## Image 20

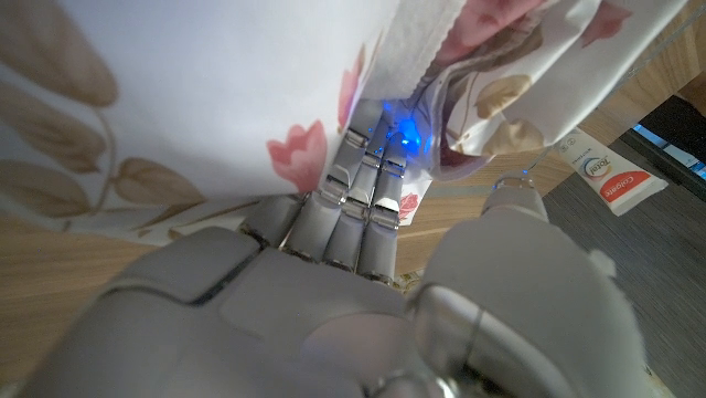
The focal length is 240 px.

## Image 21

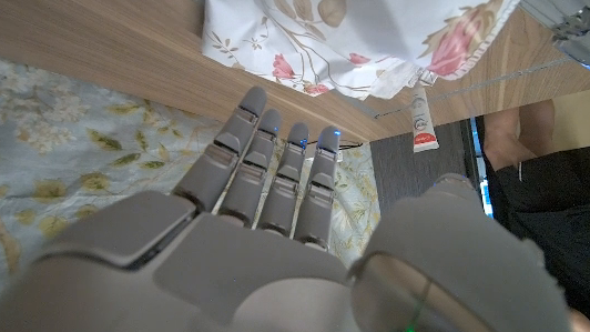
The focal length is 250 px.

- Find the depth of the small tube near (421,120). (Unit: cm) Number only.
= 43.2
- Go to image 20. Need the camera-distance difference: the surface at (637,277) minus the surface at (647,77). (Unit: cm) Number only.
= 92.2
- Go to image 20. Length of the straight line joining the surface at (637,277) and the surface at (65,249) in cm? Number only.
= 182.8
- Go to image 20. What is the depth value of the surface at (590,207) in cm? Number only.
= 131.8
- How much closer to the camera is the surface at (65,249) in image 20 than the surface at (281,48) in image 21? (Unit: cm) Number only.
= 14.7
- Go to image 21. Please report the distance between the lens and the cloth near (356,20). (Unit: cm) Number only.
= 15.2
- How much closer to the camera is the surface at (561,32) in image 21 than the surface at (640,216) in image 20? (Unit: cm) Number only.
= 101.3
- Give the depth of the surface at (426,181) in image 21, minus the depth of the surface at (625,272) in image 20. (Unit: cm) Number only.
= 61.4
